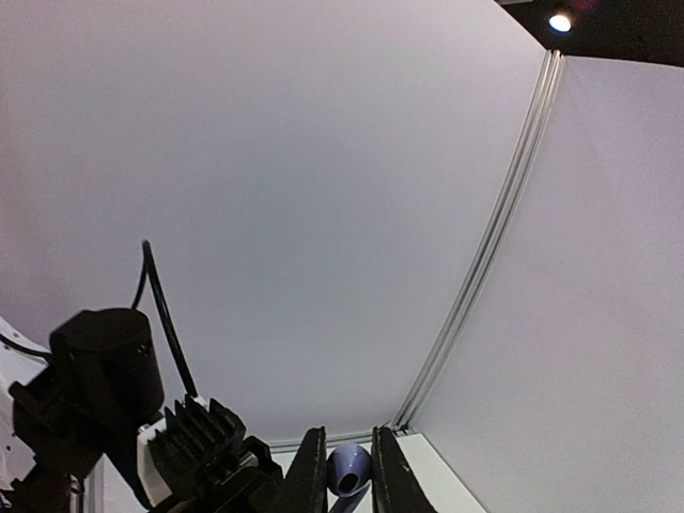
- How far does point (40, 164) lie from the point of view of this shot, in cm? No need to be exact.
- 34 centimeters
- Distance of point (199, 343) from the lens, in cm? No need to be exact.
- 55 centimeters
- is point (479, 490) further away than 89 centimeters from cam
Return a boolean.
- false
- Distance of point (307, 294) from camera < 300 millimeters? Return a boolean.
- false
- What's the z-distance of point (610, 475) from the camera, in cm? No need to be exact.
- 41 centimeters
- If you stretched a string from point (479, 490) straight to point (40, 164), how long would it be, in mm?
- 962 millimeters
